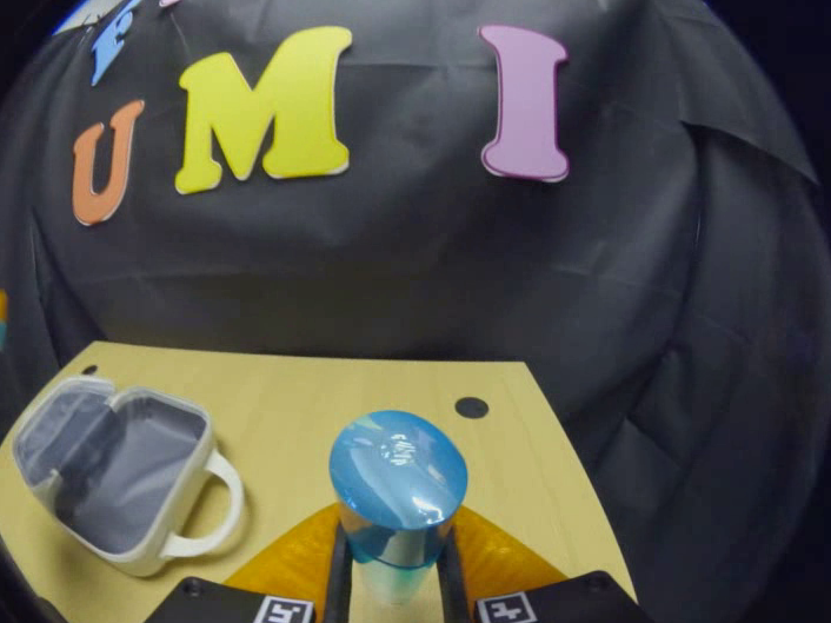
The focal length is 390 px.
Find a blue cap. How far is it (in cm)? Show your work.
Pixel: (398, 472)
Endpoints: (334, 488), (465, 488)
Apparent span = 465 - 334 = 131 px
Real span ~ 3.2 cm
Depth = focal length * real span / apparent span = 390 * 3.2 / 131 = 9.5 cm
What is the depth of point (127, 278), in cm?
64.9
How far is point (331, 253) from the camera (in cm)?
66.1
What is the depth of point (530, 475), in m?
0.510
